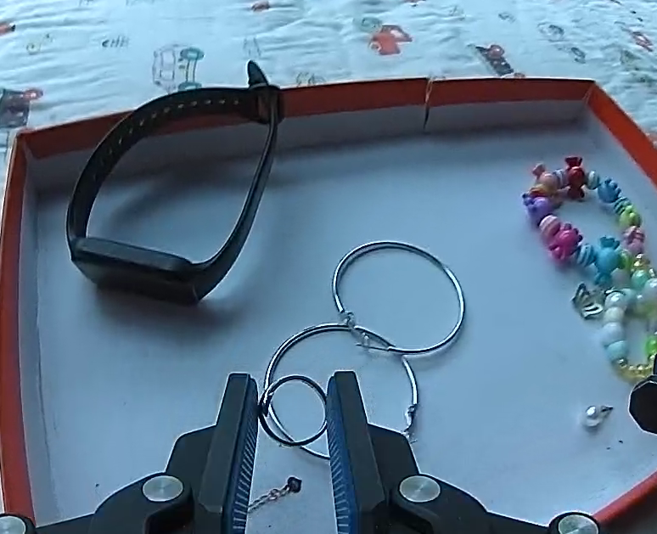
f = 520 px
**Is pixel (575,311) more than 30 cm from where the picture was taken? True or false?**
False

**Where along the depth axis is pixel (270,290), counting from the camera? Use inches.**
About 7 in

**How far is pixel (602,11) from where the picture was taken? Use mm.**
About 407 mm

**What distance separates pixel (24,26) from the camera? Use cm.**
About 26 cm

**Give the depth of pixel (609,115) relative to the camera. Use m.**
About 0.26 m

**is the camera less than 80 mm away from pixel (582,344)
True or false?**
False

